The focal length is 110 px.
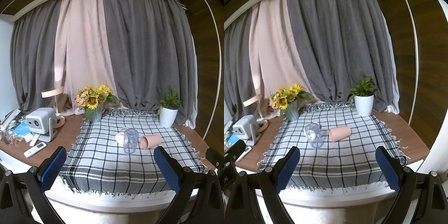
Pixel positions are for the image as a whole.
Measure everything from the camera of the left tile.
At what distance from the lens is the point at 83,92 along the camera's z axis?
66.4 centimetres

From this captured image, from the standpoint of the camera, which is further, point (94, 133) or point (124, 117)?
point (124, 117)

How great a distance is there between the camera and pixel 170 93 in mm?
705

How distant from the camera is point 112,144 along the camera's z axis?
1.875 ft

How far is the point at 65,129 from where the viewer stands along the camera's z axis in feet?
2.353

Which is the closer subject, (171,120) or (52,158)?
(52,158)

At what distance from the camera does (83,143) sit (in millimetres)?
568

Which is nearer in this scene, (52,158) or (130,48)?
(52,158)

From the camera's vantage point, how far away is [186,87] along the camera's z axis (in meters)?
0.626

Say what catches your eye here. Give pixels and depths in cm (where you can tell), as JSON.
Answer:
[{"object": "pink cup", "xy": [150, 141], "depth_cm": 50.2}, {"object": "checked cloth", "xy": [104, 160], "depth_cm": 46.5}, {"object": "sunflower vase", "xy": [94, 105], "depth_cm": 65.9}, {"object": "clear plastic cup", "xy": [129, 141]}, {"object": "projector", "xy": [40, 120], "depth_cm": 48.7}, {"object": "white potted plant", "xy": [169, 112], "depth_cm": 66.3}]

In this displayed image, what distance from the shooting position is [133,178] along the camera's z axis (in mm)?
366

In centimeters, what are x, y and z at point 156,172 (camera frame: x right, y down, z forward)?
(19.8, 26.3, 37.9)

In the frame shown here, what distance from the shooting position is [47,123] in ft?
1.778

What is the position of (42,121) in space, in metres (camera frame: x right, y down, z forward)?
(-0.384, 0.048, 0.496)

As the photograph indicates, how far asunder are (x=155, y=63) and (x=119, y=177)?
754mm

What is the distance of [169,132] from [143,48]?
2.142 ft

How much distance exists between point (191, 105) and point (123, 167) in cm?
69.0

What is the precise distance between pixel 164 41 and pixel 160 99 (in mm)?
492
